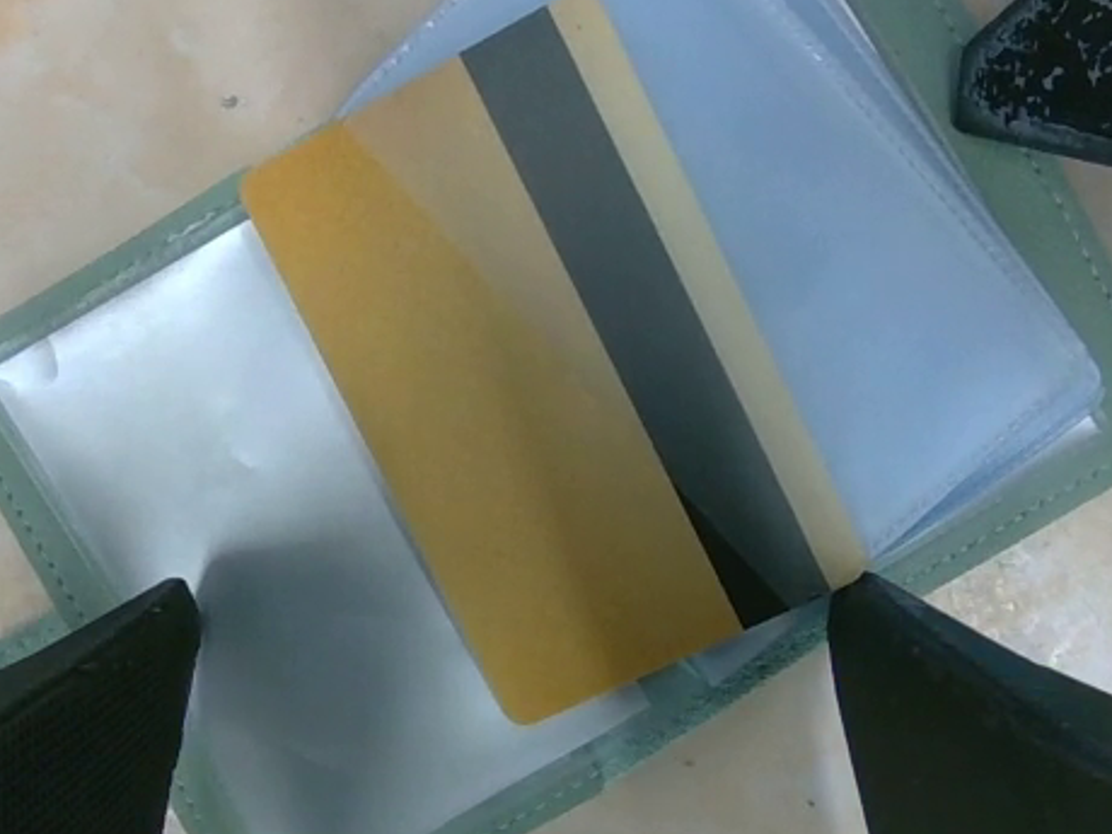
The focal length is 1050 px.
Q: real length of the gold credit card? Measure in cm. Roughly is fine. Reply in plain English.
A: The object referred to as the gold credit card is roughly 9cm long.
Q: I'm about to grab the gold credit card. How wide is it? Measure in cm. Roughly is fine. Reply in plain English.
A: The gold credit card is roughly 5cm across.
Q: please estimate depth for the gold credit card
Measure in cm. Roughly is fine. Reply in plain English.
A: By my estimate, the gold credit card is 14cm from the camera.
